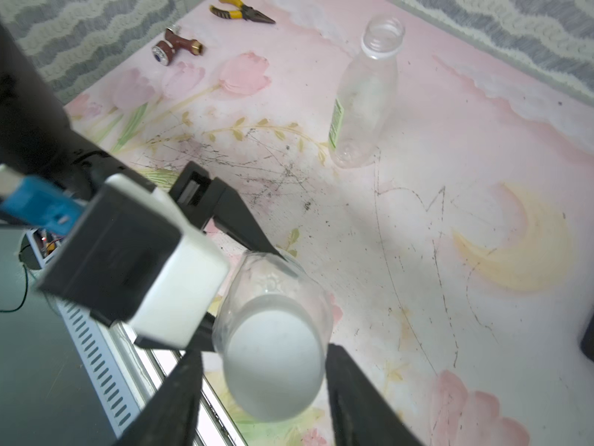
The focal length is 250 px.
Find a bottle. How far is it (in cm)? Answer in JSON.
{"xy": [370, 78], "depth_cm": 27.4}
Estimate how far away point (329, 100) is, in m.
0.471
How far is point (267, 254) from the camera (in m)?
0.159
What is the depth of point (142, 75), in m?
0.550
